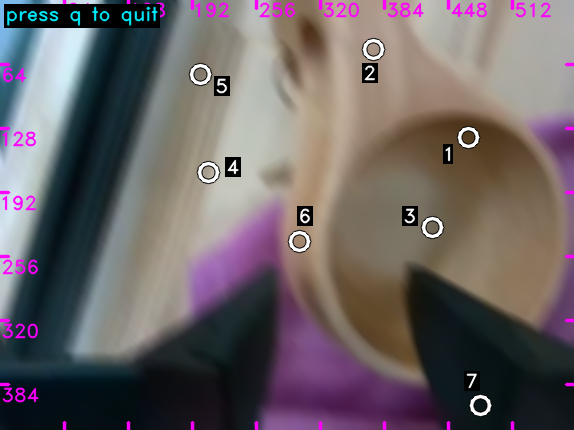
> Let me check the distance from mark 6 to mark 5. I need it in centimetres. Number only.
9.4
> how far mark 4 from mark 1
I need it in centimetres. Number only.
10.3
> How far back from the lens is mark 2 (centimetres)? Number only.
10.1
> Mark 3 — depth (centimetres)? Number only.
16.2
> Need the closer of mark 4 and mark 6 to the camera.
mark 6
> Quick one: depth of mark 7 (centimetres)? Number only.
6.7
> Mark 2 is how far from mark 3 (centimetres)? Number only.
8.8
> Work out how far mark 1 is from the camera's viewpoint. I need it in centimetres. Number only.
12.1
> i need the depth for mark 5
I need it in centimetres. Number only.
16.5
